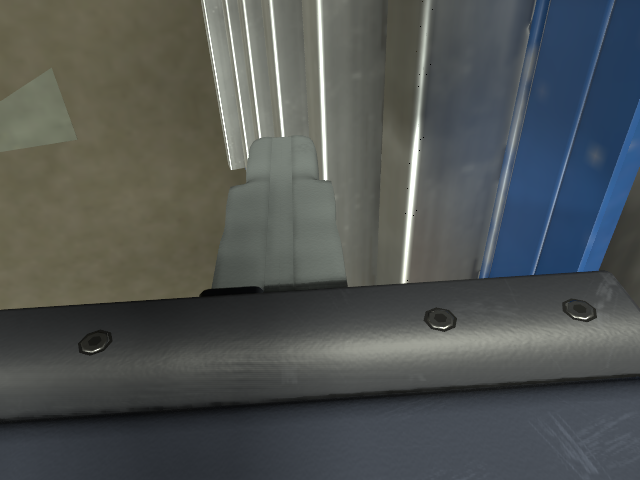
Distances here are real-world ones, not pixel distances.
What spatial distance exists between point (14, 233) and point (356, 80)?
109.8 centimetres

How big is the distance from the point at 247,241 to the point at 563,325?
0.216 ft

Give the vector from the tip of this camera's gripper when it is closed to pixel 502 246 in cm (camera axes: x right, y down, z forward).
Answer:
(7.7, 2.7, 1.5)

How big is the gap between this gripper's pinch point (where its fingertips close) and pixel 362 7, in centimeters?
9.8

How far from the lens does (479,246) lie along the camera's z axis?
186 millimetres

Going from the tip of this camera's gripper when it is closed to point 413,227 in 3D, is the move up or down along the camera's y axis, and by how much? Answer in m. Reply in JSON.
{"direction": "down", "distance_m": 0.021}

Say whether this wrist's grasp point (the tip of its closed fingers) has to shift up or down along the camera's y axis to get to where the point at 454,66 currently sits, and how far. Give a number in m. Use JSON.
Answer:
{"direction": "up", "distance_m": 0.024}

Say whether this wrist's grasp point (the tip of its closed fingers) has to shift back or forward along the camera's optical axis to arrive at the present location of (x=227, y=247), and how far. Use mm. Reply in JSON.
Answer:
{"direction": "back", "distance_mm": 52}

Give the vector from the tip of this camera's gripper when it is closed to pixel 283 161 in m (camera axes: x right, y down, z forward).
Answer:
(0.001, 0.002, -0.020)

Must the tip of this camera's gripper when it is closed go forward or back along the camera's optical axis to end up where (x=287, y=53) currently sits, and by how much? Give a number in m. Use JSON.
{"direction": "forward", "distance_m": 0.148}

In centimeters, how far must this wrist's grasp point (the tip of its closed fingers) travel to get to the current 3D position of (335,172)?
10.0

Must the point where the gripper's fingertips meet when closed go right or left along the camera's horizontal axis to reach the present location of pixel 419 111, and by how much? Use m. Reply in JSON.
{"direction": "right", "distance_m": 0.041}

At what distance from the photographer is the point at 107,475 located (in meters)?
0.055

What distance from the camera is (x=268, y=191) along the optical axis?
12.7 cm

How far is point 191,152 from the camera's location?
1.109 m

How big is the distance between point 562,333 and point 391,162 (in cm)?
10.8

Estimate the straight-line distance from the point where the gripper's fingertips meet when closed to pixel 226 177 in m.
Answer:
1.039

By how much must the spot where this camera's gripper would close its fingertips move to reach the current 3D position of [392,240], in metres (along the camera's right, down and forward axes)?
(0.039, 0.025, 0.023)

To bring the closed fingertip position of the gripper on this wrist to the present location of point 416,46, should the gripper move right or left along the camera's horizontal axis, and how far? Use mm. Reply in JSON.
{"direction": "right", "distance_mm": 38}

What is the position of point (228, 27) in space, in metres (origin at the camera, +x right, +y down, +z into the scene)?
(-0.087, -0.201, 0.467)
